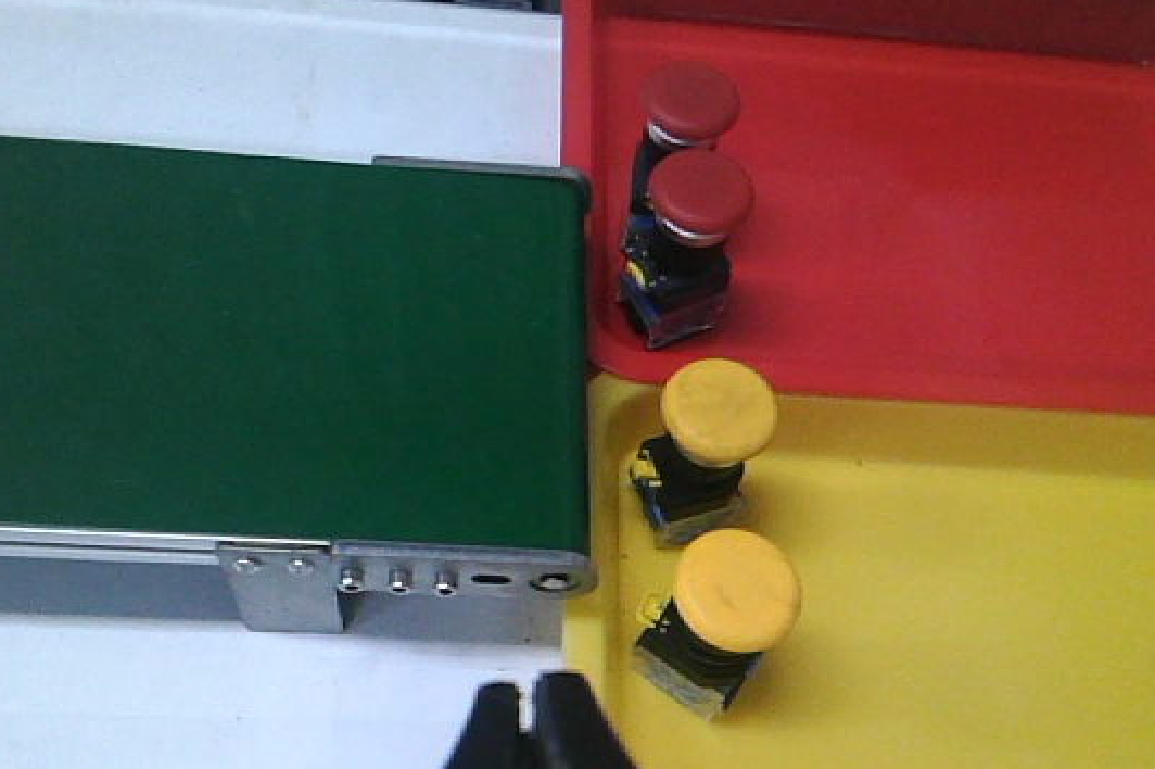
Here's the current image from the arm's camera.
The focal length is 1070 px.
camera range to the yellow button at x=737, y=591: 309 mm
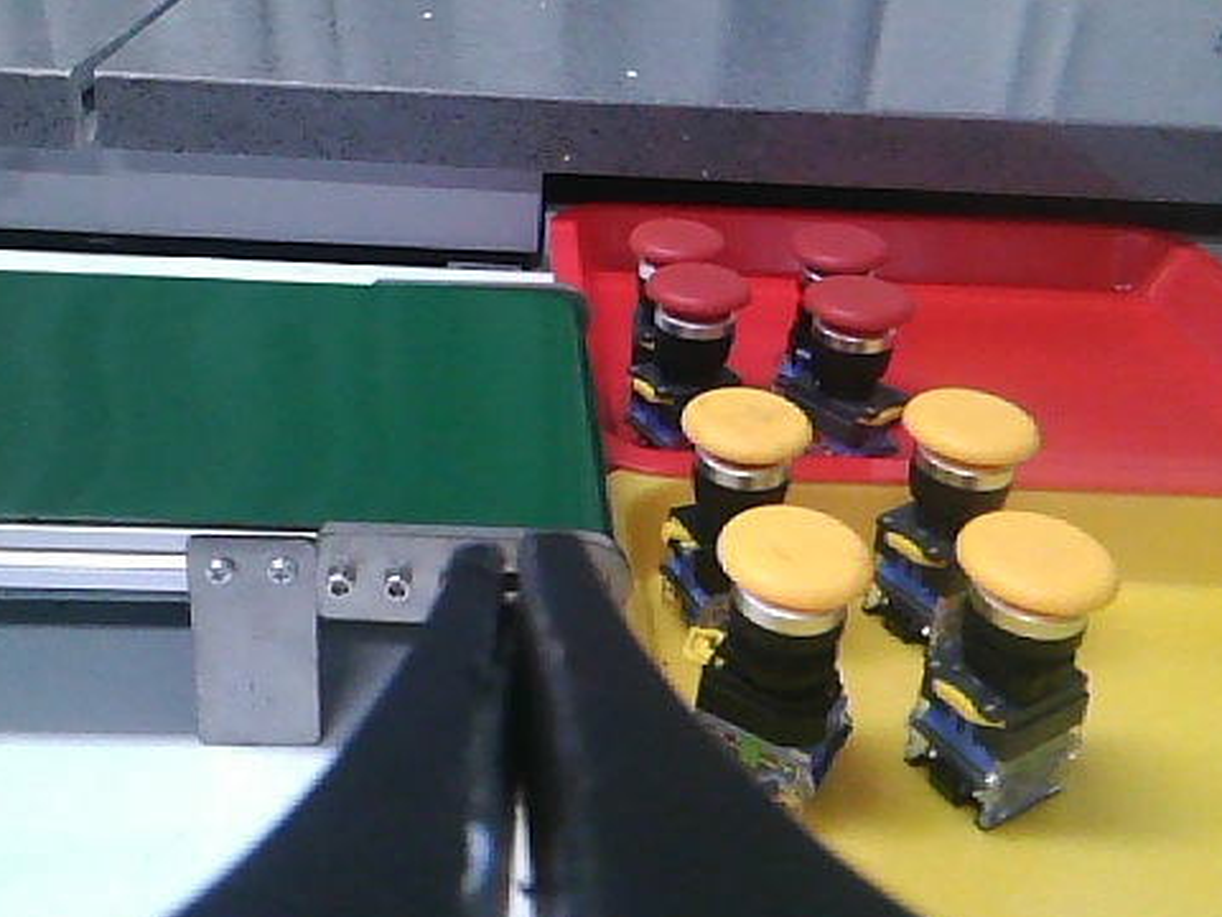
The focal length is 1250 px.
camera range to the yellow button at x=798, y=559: 311 mm
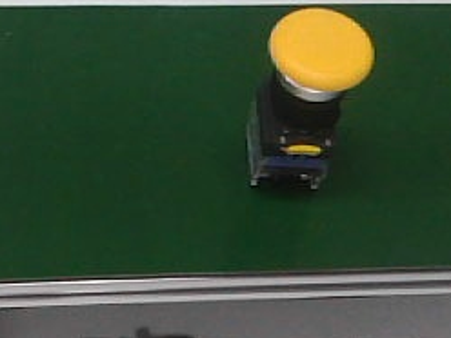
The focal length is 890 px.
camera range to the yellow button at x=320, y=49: 327 mm
